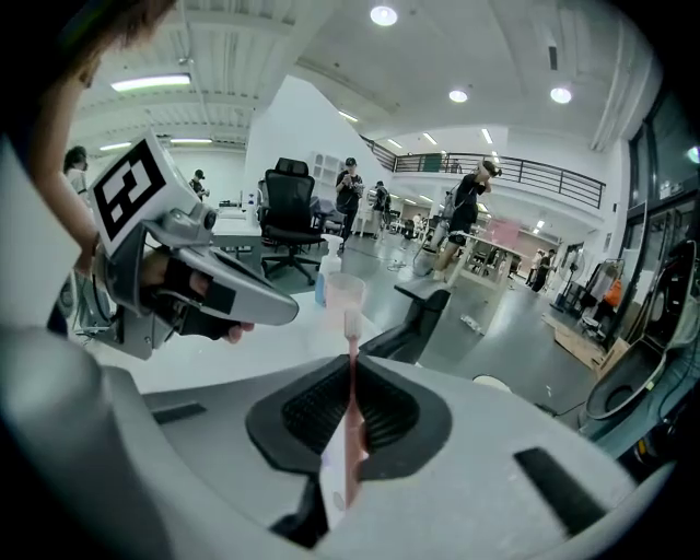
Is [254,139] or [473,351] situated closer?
[473,351]

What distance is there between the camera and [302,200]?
160.2 centimetres

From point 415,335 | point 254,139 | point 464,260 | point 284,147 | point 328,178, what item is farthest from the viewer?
point 328,178

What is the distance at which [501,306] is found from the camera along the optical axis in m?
1.827

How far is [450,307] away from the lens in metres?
1.572

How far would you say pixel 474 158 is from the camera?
13.814 feet

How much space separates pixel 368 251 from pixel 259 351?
3.053m

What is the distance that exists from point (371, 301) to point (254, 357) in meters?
1.298

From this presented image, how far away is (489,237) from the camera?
1202 millimetres

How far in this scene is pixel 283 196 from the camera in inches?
58.41

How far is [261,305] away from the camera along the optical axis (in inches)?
4.54

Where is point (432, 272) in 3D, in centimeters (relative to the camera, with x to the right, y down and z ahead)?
(125.2, -2.2, 243.4)

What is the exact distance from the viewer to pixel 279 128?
2.285 m

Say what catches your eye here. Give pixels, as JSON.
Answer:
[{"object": "toothbrush", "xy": [350, 416]}]

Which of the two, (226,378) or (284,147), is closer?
(226,378)

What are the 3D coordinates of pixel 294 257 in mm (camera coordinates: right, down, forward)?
(-574, -165, 1566)

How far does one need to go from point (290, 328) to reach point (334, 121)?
4724 mm

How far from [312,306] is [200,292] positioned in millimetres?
311
